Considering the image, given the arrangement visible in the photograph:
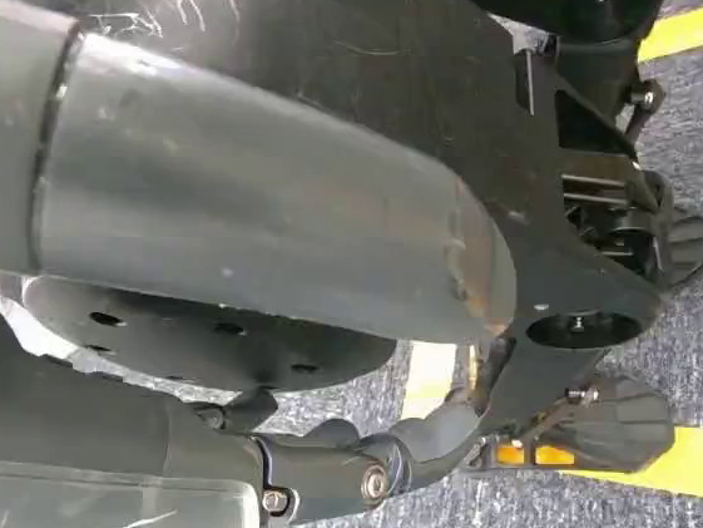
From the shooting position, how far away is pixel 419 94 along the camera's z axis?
16.8 cm

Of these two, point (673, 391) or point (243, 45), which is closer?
point (243, 45)

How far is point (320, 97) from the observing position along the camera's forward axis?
0.478ft

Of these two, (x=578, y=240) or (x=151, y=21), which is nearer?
(x=151, y=21)

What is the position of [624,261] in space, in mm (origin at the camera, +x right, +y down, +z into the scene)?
(118, -1, 237)

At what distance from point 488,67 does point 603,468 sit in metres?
0.51

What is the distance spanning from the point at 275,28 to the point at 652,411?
57.3cm

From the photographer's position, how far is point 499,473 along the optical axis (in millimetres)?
644

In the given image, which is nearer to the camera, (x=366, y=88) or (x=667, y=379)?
(x=366, y=88)

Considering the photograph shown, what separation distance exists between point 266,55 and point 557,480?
1.989 feet

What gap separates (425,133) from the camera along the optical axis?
0.17m

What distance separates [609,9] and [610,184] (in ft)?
0.52

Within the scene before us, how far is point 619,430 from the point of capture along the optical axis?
1.859 ft

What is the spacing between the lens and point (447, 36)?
18.7cm

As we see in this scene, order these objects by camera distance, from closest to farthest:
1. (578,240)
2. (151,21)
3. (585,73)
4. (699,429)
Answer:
(151,21), (578,240), (585,73), (699,429)

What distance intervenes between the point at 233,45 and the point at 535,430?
1.711 feet

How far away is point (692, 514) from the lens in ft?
1.71

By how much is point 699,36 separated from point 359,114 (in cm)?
76.9

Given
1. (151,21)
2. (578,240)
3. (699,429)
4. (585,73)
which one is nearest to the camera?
(151,21)

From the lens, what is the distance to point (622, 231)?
230mm

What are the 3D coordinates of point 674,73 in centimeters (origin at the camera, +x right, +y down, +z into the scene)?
(41.9, -24.7, 72.0)

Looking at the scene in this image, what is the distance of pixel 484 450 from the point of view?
0.65m

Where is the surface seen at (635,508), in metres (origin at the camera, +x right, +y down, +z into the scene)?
(0.289, 0.249, 0.549)
